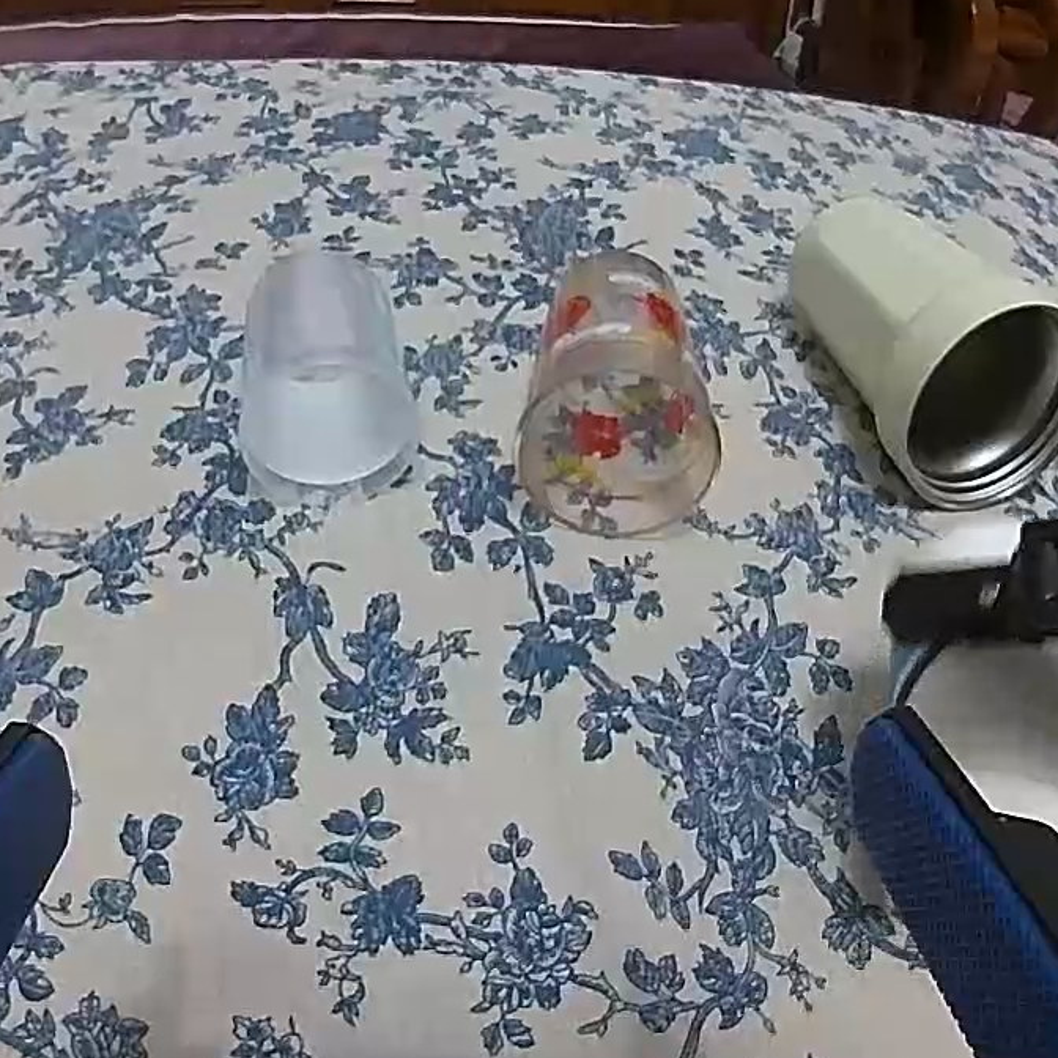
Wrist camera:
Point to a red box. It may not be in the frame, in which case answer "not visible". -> not visible
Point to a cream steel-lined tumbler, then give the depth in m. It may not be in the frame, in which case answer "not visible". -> 940,348, 0.305 m
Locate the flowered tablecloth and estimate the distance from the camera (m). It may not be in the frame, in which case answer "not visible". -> 310,721, 0.256 m
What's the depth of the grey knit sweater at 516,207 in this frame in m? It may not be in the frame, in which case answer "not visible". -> not visible
